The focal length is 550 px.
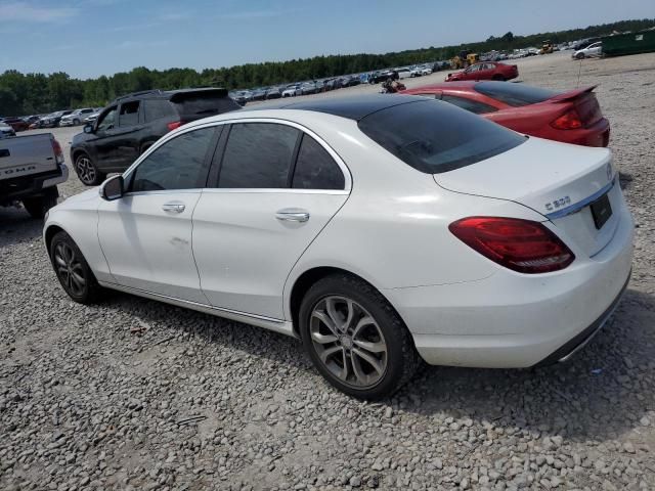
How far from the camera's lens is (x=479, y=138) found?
3.31m

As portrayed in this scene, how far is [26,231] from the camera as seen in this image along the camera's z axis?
8664 millimetres

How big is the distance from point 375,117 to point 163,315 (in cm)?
261

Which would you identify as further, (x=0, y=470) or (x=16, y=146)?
(x=16, y=146)

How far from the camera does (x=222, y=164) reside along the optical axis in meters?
3.62

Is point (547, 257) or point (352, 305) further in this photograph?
point (352, 305)

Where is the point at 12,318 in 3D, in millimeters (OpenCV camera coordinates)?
(-2901, 675, 5070)

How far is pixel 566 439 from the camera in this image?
261 cm

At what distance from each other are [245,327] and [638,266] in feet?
10.2

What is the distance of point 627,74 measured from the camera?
22.9m

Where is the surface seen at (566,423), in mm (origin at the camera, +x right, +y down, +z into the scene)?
(1175, 878, 2705)

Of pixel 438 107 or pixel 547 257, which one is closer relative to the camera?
pixel 547 257

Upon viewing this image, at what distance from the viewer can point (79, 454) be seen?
3.03m

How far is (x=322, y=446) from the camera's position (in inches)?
111

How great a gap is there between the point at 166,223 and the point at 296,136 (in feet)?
4.02

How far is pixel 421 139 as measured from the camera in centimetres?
309

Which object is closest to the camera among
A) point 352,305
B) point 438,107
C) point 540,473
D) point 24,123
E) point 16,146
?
point 540,473

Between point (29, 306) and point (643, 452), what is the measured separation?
5.16 meters

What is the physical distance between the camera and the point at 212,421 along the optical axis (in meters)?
3.15

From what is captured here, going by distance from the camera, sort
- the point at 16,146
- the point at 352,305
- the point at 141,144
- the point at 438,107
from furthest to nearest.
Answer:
the point at 141,144 → the point at 16,146 → the point at 438,107 → the point at 352,305

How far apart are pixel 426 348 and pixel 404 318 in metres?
0.19

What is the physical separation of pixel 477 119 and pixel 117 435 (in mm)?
2958

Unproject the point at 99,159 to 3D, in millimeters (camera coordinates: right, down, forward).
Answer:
(-4709, -1788, 11375)
